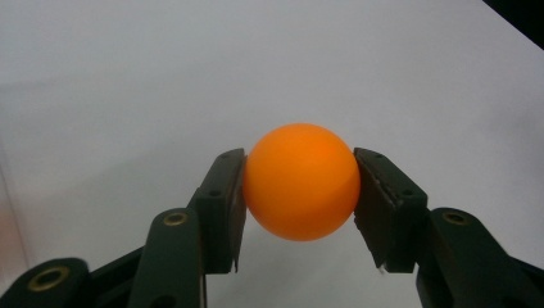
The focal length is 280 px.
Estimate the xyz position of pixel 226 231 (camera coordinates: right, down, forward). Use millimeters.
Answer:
(-12, 20, 72)

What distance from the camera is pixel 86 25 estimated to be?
205 mm

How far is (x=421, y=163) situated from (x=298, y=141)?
18.4cm

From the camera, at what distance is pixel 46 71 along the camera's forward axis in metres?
0.179

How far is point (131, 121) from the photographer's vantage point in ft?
0.583

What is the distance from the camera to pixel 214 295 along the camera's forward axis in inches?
5.65

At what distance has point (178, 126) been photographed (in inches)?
7.28

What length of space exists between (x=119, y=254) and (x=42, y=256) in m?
0.033

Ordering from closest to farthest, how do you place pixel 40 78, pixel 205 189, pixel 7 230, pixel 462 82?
pixel 205 189 → pixel 7 230 → pixel 40 78 → pixel 462 82

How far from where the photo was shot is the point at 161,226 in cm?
6.5

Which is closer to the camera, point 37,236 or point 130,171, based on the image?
point 37,236

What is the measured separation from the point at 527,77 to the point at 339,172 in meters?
0.392

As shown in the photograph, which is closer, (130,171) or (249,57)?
(130,171)

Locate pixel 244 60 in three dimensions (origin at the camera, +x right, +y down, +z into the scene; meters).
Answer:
(-0.023, -0.076, 0.228)

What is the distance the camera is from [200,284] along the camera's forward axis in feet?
0.167

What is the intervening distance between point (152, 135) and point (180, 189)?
4.1 cm

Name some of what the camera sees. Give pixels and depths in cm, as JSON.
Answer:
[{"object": "ball", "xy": [299, 184], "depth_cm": 7.8}]

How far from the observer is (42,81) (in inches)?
6.90
